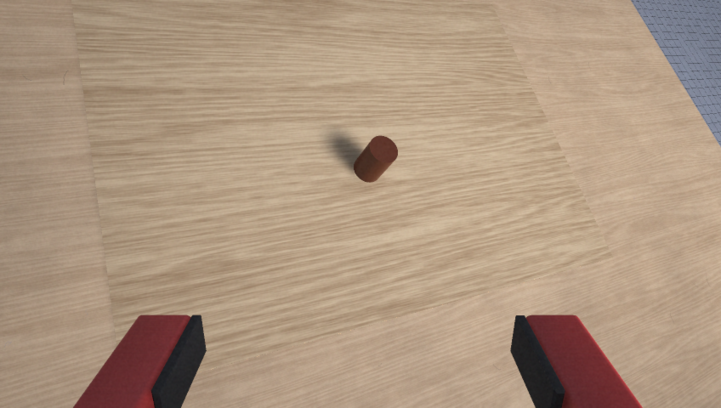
With respect to the fingers, the cylinder is located on the right.
Your fingertips get to point 327,56 if you move the hand 26 millimeters to the left, 35 millimeters up and 323 millimeters forward.
The axial distance from the jaws to the cylinder is 229 millimeters.
